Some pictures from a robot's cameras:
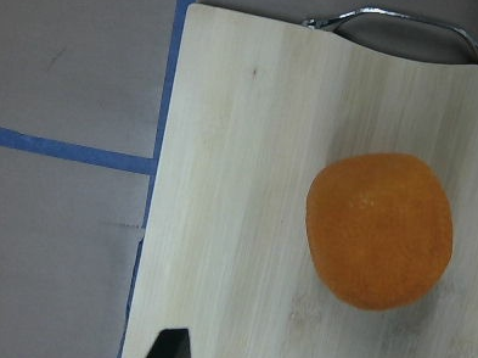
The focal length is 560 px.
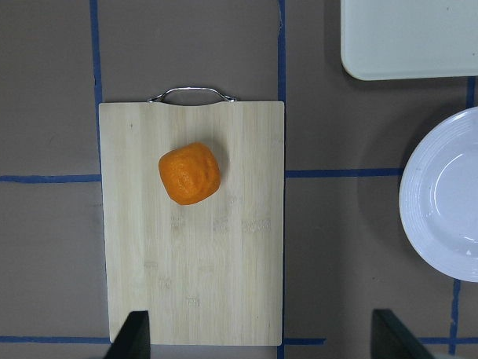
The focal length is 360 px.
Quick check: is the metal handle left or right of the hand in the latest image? left
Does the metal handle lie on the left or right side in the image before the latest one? right
